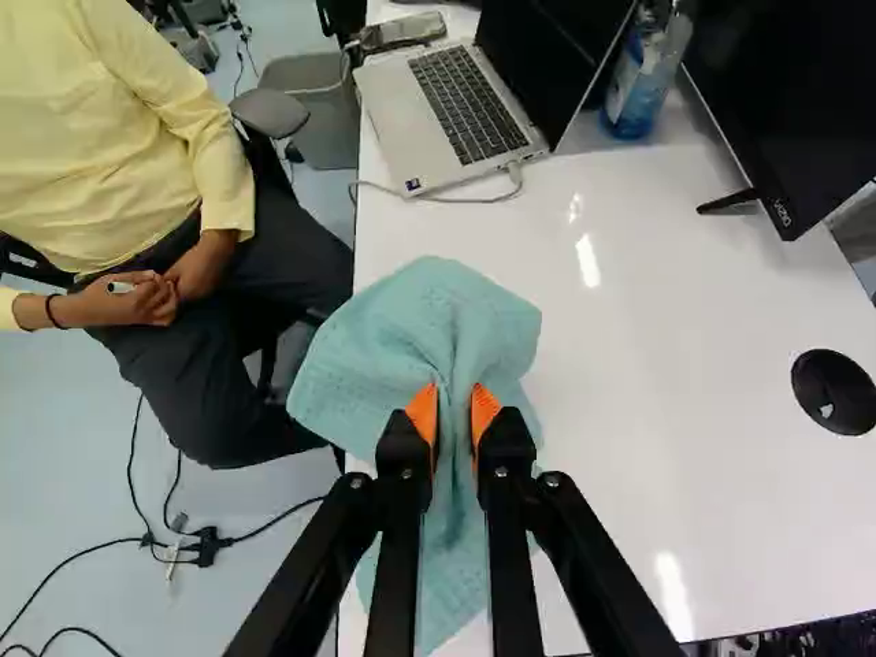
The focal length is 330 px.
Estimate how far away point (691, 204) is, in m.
0.422
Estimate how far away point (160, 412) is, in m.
0.561
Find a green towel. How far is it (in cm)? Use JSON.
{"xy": [372, 370], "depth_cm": 20.1}
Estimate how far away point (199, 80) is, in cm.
57.3
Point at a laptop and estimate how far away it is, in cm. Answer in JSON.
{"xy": [460, 110], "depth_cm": 50.2}
